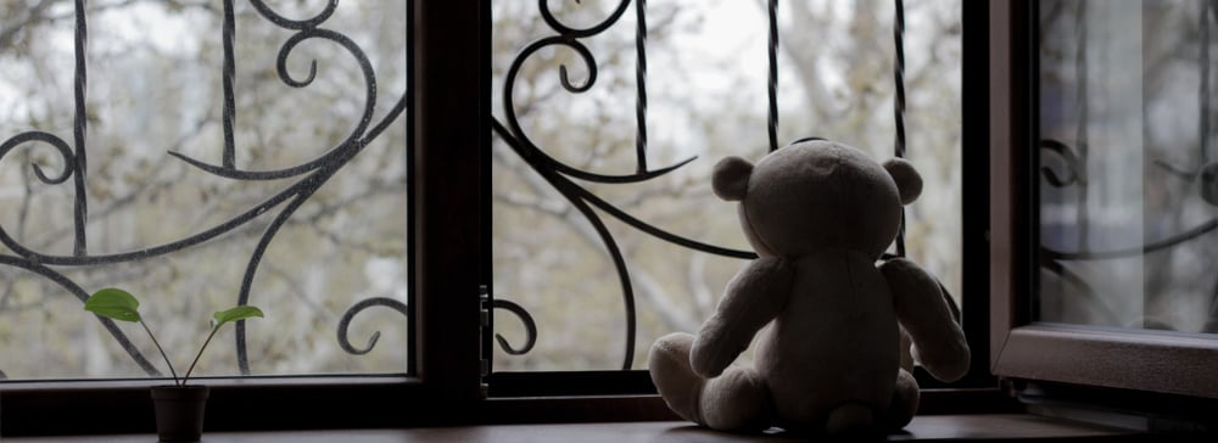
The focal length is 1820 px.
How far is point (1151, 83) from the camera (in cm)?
180.6
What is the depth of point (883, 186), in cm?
173.3
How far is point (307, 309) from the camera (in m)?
1.881
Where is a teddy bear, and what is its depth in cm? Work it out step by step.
Position in the image: (814, 302)
Endpoints: (765, 429), (867, 156)
Size in pixels = sqrt((867 - 765)^2 + (429 - 156)^2) = 291 px
Physical size: about 27.6 cm
Distance from the camera = focal length * physical size / size in pixels = 1820 * 27.6 / 291 = 172.6 cm
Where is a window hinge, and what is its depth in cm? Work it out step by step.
Position in the image: (484, 326)
Endpoints: (484, 285), (485, 376)
Size in pixels = sqrt((485 - 484)^2 + (376 - 285)^2) = 91 px
Physical size: about 9.6 cm
Distance from the camera = focal length * physical size / size in pixels = 1820 * 9.6 / 91 = 192.0 cm
